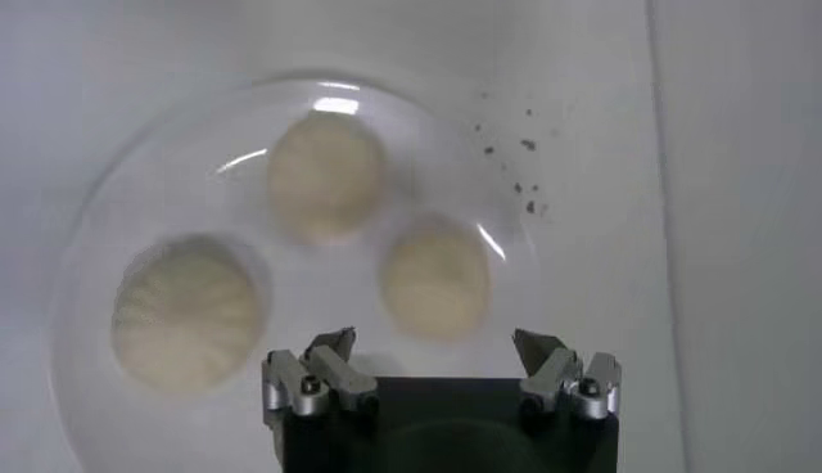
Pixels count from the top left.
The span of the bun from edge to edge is 3 inches.
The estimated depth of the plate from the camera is 9 inches.
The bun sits 13 inches from the camera.
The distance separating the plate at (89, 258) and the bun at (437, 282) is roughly 9 inches.
